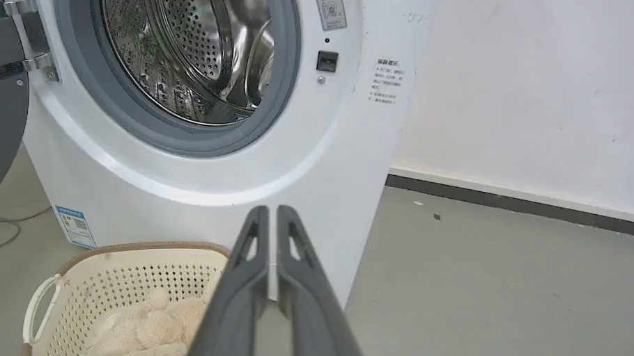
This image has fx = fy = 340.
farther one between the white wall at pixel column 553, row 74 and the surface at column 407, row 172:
surface at column 407, row 172
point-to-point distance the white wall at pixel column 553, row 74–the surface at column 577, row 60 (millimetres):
48
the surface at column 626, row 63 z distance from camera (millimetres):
800
